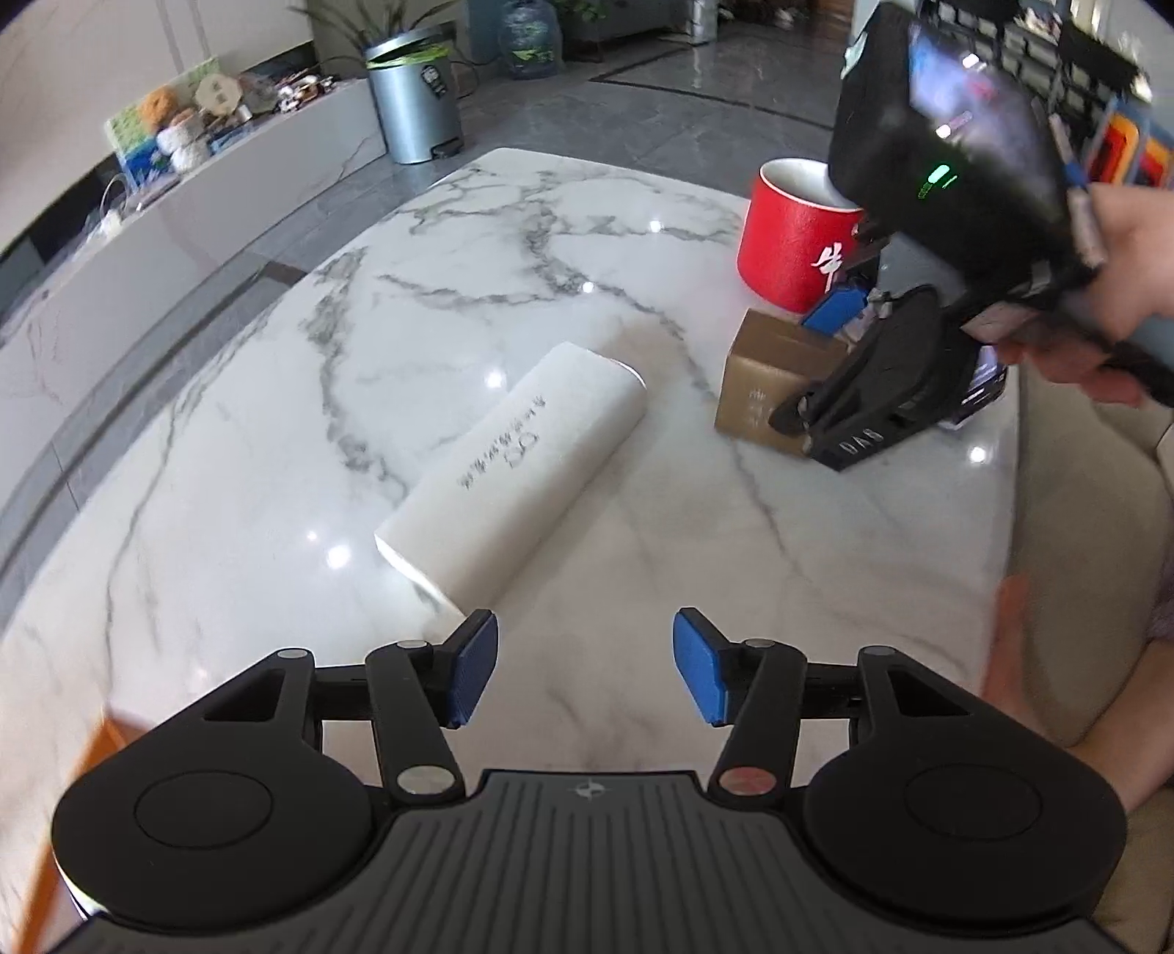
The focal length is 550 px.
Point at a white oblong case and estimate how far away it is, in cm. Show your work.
Location: (518, 478)
Endpoints: (467, 431), (565, 510)
Span in the image = sqrt((565 - 467)**2 + (510 - 431)**2) = 126 px
Real span ~ 6.1 cm
Depth = focal length * real span / span in the image = 550 * 6.1 / 126 = 26.6 cm
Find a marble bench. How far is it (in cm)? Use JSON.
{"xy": [221, 412], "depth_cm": 33.2}
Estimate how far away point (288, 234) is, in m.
1.29
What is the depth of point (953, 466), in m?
0.27
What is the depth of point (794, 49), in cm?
253.8
